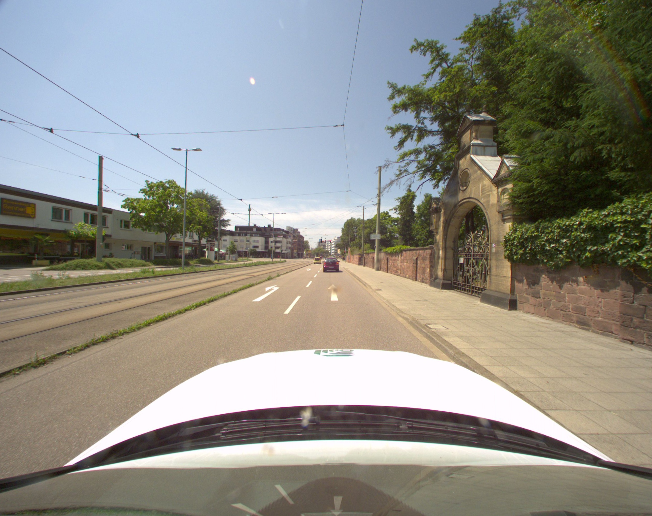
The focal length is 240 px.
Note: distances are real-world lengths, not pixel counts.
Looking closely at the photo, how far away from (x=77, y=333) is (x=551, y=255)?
10.0m

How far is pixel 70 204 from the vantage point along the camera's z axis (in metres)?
26.6

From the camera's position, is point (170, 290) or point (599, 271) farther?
point (170, 290)

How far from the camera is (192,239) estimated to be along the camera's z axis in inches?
1981

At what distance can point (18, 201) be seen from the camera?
22254 millimetres

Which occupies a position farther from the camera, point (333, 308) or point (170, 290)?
point (170, 290)

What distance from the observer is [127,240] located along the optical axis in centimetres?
3644

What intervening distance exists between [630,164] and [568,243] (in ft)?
6.02

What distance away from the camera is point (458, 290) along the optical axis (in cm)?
1018

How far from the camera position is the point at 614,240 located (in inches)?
160

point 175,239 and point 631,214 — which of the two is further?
point 175,239

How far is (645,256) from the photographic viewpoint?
3713mm

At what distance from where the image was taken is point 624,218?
3845 mm

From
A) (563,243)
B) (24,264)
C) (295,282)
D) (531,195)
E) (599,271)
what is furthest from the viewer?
(24,264)

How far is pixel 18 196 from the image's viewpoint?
72.9 ft

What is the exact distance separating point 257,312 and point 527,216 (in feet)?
25.5

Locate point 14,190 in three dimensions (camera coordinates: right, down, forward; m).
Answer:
(-28.25, -5.85, 21.83)

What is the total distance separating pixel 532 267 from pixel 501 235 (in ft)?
4.23

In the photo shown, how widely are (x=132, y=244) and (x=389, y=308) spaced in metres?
44.2

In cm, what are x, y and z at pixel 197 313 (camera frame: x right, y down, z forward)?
(-380, 159, 697)

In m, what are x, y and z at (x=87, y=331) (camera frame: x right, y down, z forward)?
(-4.93, 1.51, 4.96)

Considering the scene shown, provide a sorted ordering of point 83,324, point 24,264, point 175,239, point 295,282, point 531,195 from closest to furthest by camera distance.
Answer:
point 83,324
point 531,195
point 295,282
point 24,264
point 175,239

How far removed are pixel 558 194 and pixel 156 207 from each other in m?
36.0
